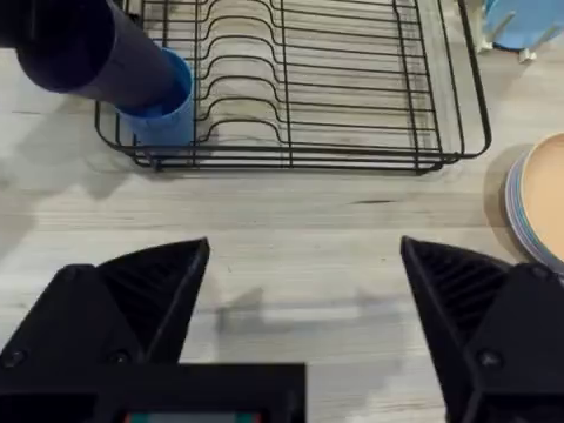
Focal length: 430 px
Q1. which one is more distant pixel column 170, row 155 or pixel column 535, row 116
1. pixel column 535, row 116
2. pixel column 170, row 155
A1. 1

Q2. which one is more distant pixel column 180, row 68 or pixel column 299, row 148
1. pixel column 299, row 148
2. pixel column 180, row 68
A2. 1

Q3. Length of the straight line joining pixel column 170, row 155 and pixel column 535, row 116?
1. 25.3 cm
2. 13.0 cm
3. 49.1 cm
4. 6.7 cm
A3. 3

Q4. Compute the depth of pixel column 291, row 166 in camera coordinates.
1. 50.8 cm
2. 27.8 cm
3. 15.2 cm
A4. 1

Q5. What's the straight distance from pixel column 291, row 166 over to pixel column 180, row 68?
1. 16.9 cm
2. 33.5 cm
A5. 1

